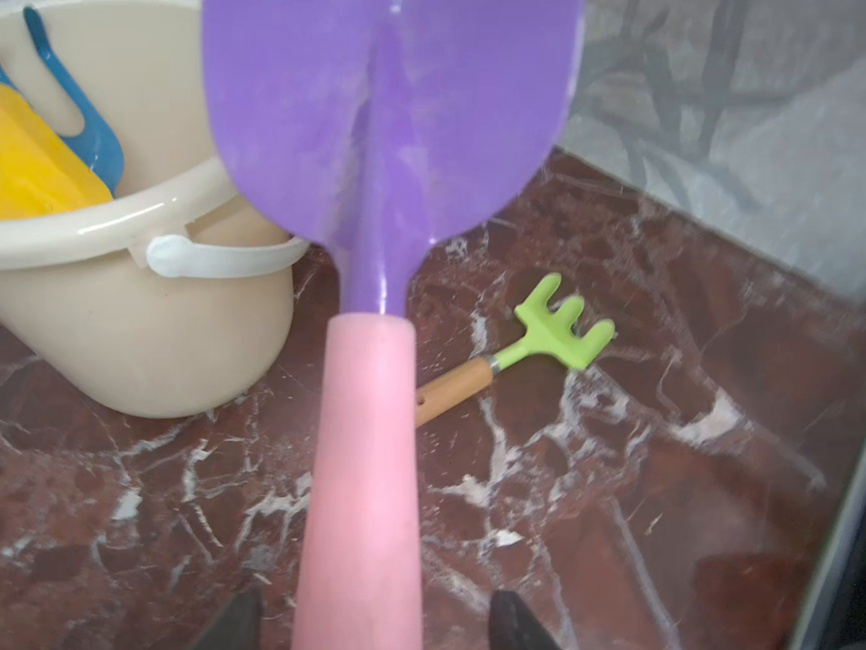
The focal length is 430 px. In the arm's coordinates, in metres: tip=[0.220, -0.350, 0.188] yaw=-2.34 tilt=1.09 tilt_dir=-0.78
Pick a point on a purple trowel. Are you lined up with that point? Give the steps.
Purple trowel: at (462, 78)
Where the gripper would land, going straight down: (373, 613)
Error right in the image ≈ 0.015 m
Error up in the image ≈ 0.079 m
Image right, in the arm's axes = (cos(yaw), sin(yaw)) = (cos(-2.34), sin(-2.34)) = (-0.696, -0.718)
Image up, in the arm's axes = (-sin(yaw), cos(yaw)) = (0.718, -0.696)
Move = error right × image right + error up × image up = 0.015 × (-0.696, -0.718) + 0.079 × (0.718, -0.696) = (0.046, -0.066) m
Goal = tip + move = (0.220, -0.350) + (0.046, -0.066) = (0.266, -0.416) m
Distance to move = √(0.046² + (-0.066)²) = 0.080 m
Lined up (within 0.02 m)? 0.080 ≥ 0.02, so no
